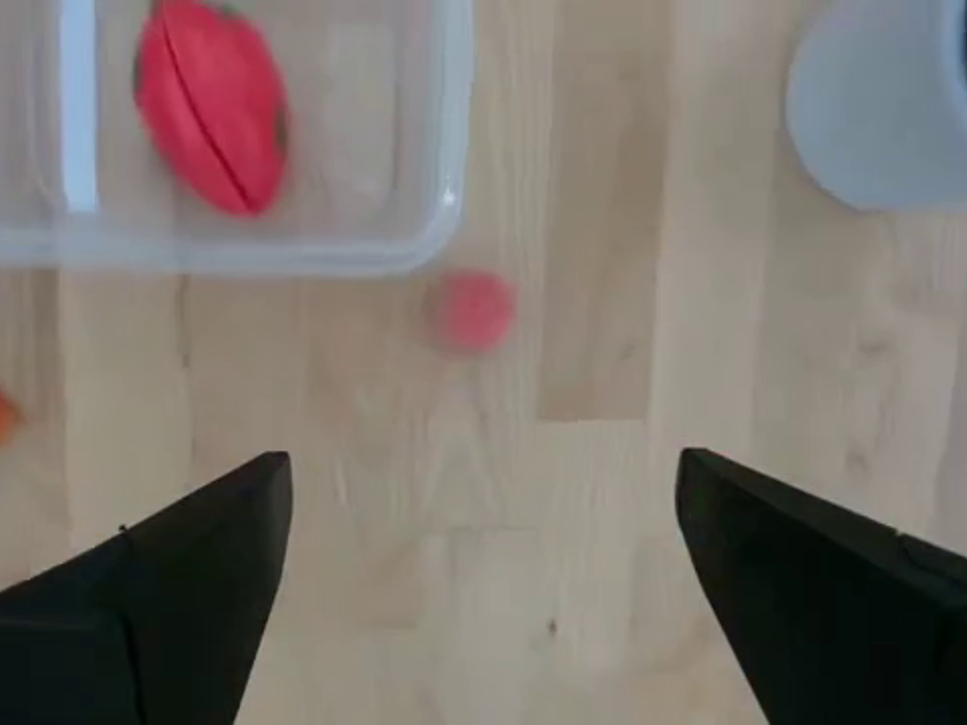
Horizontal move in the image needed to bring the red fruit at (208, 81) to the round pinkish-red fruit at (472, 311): right.
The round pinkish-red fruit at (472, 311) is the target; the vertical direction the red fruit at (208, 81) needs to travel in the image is down.
